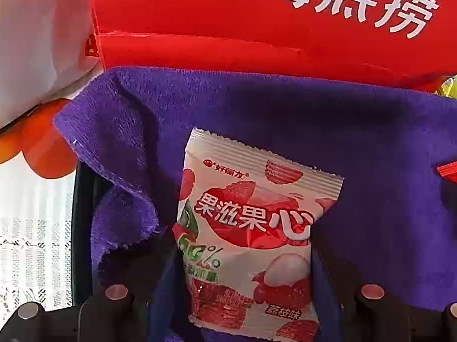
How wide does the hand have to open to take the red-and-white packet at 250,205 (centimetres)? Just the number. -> 4.8
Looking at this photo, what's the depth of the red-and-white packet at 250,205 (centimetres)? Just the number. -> 11.0
